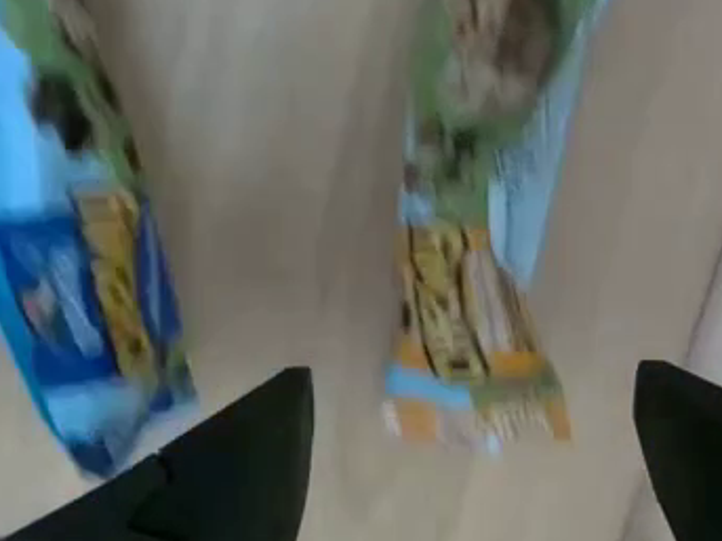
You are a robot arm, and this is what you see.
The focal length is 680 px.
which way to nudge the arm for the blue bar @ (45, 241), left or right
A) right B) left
B
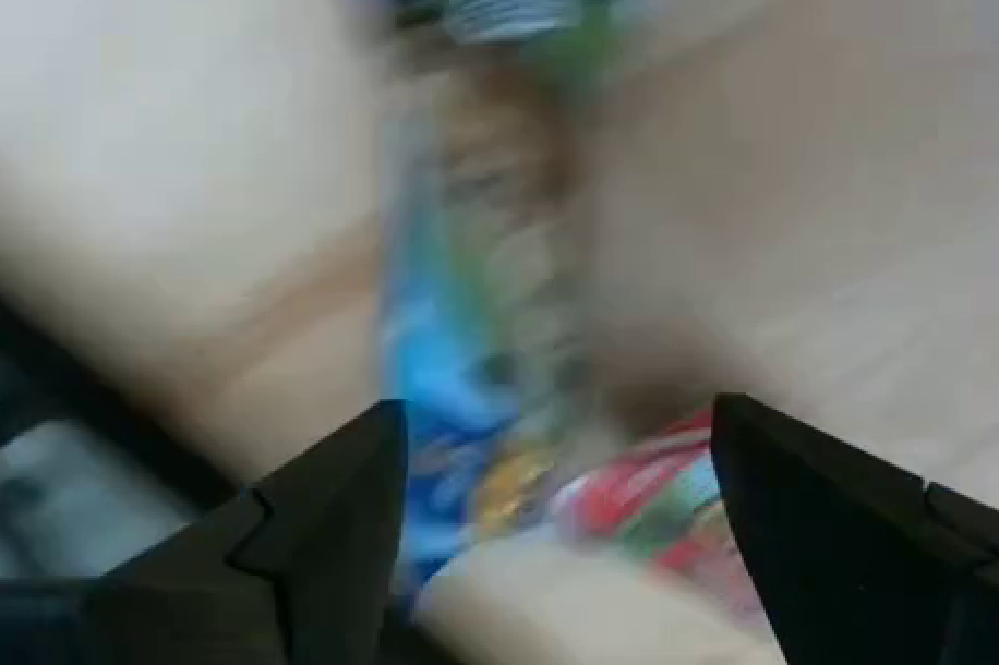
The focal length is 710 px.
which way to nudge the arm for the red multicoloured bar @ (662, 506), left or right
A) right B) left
A
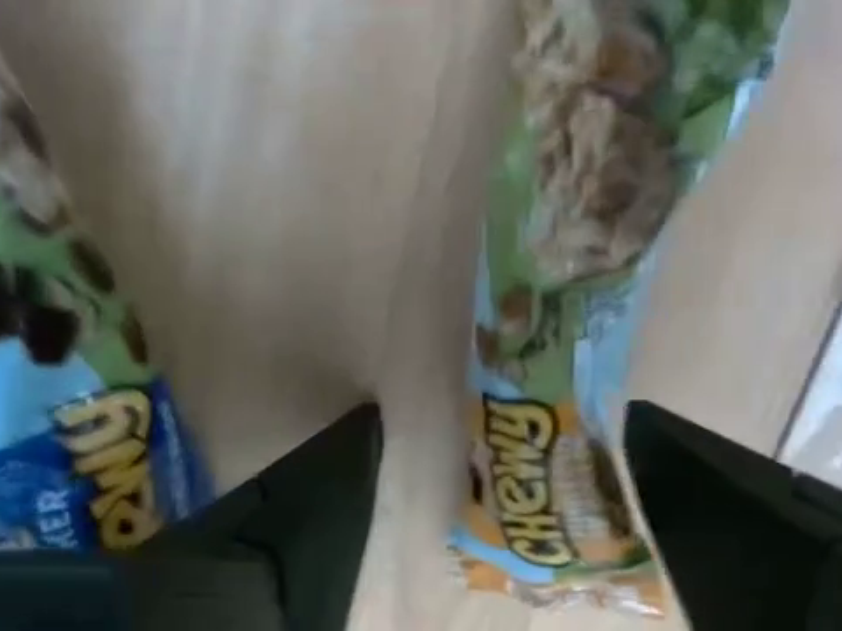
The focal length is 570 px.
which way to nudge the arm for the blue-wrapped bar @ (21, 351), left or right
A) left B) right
A
